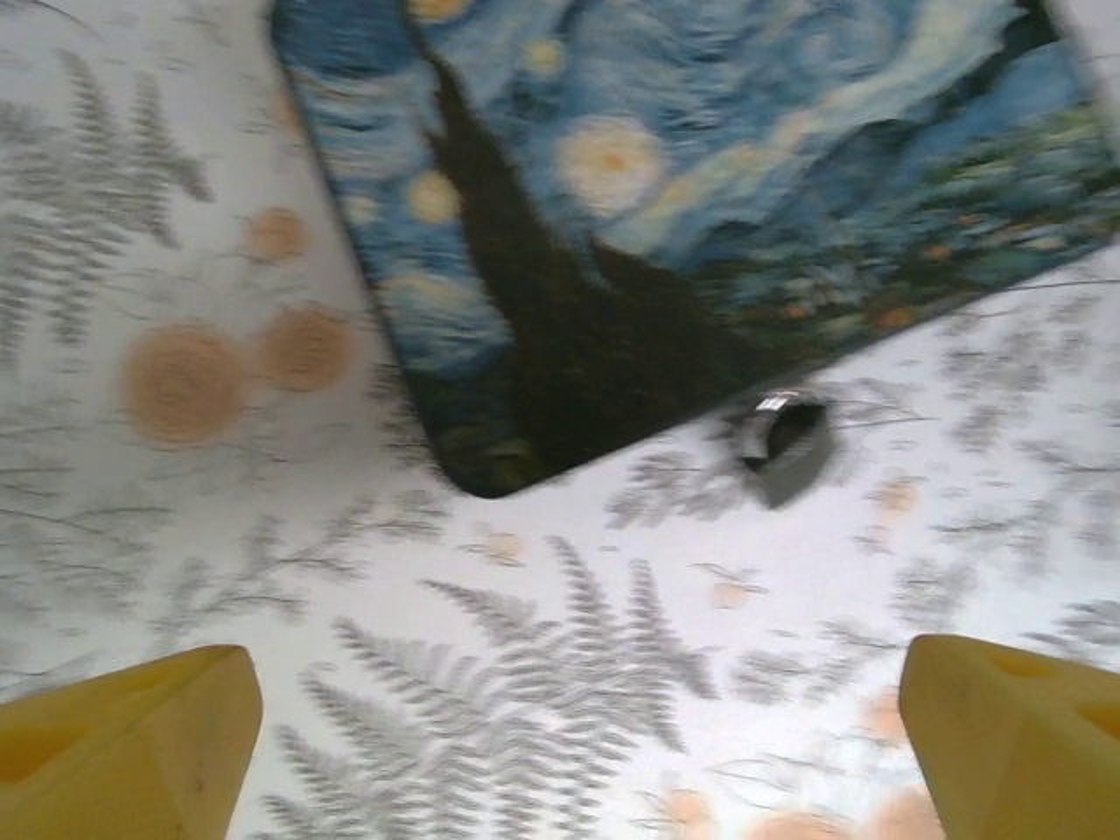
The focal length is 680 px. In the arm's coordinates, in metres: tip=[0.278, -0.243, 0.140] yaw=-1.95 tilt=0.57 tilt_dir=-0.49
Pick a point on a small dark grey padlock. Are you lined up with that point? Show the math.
Small dark grey padlock: at (786, 447)
Spot straight below the gripper: (550, 575)
Offset right in the image ≈ 0.069 m
Offset up in the image ≈ 0.038 m
Image right, in the arm's axes = (cos(yaw), sin(yaw)) = (cos(-1.95), sin(-1.95)) = (-0.370, -0.929)
Image up, in the arm's axes = (-sin(yaw), cos(yaw)) = (0.929, -0.370)
Move = offset right * image right + offset up * image up = 0.069 * (-0.370, -0.929) + 0.038 * (0.929, -0.370) = (0.010, -0.078) m
Goal = tip + move = (0.278, -0.243) + (0.010, -0.078) = (0.288, -0.321) m
Length of the move = sqrt(0.010^2 + (-0.078)^2) = 0.079 m
Lined up (within 0.02 m)? 0.079 >= 0.02, so no
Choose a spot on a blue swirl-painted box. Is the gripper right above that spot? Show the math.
Blue swirl-painted box: at (700, 195)
Spot straight below the gripper: (550, 575)
Offset right in the image ≈ 0.032 m
Offset up in the image ≈ 0.090 m
Image right, in the arm's axes = (cos(yaw), sin(yaw)) = (cos(-1.95), sin(-1.95)) = (-0.370, -0.929)
Image up, in the arm's axes = (-sin(yaw), cos(yaw)) = (0.929, -0.370)
Move = offset right * image right + offset up * image up = 0.032 * (-0.370, -0.929) + 0.090 * (0.929, -0.370) = (0.072, -0.063) m
Goal = tip + move = (0.278, -0.243) + (0.072, -0.063) = (0.350, -0.306) m
Length of the move = sqrt(0.072^2 + (-0.063)^2) = 0.096 m
Lined up (within 0.02 m)? 0.096 >= 0.02, so no
